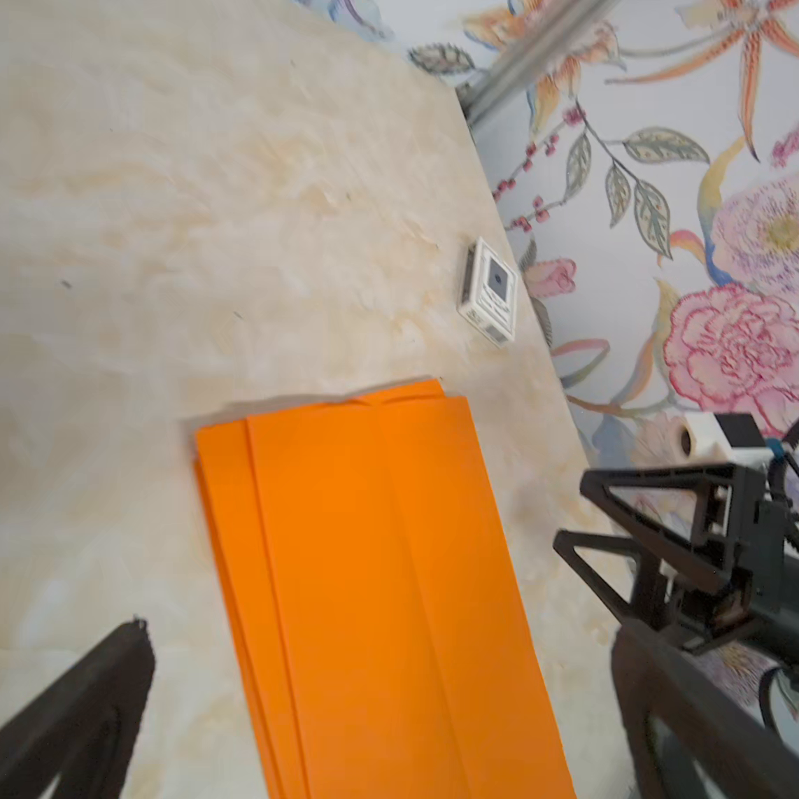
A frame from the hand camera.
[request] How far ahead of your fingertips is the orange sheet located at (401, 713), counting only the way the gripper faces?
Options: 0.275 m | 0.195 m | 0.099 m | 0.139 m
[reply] 0.099 m
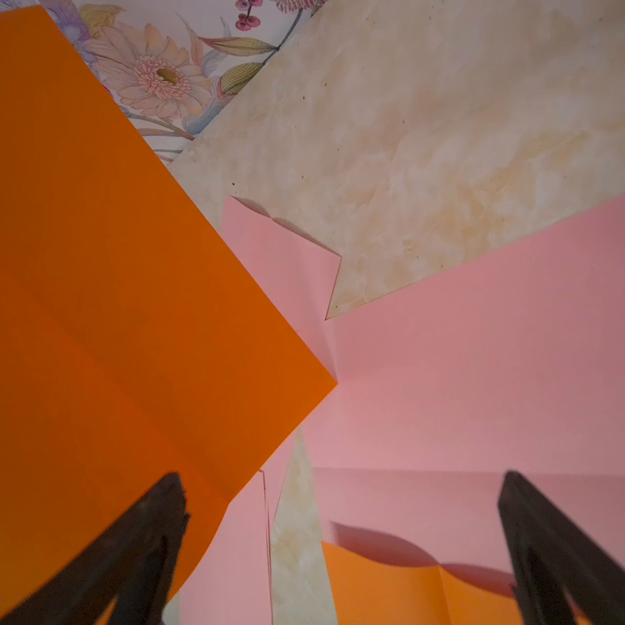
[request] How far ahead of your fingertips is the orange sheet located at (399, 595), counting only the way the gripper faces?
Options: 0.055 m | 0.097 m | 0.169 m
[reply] 0.055 m
